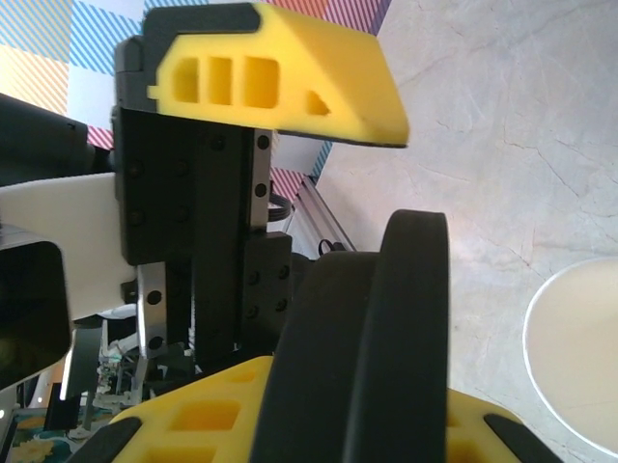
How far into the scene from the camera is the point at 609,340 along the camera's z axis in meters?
0.26

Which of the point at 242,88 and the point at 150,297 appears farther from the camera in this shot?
the point at 150,297

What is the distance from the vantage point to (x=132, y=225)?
12.4 cm

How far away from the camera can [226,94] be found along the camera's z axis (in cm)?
8.9

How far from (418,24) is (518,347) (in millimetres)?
423

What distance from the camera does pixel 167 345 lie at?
0.16 m

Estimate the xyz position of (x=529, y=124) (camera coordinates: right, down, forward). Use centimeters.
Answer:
(20.3, -9.8, 34.0)

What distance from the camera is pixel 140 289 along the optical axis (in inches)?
5.53

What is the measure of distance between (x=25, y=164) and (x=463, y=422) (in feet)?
0.61

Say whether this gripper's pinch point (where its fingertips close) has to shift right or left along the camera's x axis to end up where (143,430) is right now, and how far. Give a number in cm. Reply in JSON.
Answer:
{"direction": "left", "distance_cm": 2.7}

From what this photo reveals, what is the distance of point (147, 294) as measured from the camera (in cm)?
14.2

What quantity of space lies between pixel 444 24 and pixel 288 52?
0.47m

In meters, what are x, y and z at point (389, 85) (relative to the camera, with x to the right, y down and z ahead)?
(0.019, -0.032, 0.083)

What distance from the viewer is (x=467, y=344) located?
36.6 cm

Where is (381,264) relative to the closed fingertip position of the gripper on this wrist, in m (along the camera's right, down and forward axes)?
(0.012, -0.030, -0.027)

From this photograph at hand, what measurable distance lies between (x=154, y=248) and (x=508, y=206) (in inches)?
12.81

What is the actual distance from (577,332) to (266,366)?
29.5 cm

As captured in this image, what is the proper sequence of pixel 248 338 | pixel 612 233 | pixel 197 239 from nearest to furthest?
pixel 197 239
pixel 248 338
pixel 612 233

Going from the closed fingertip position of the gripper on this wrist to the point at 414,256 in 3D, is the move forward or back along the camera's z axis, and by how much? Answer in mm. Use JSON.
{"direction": "back", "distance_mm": 26}

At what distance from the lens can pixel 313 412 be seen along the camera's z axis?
0.06 meters

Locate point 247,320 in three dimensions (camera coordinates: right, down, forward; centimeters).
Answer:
(-2.4, 3.7, 16.1)

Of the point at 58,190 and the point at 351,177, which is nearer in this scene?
the point at 58,190

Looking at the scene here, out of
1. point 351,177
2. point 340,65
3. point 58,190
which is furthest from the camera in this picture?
point 351,177

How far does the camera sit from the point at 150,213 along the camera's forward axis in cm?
12.7

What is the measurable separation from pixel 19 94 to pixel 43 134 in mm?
517

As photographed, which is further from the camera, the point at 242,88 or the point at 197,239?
the point at 197,239

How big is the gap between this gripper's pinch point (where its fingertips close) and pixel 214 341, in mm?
77
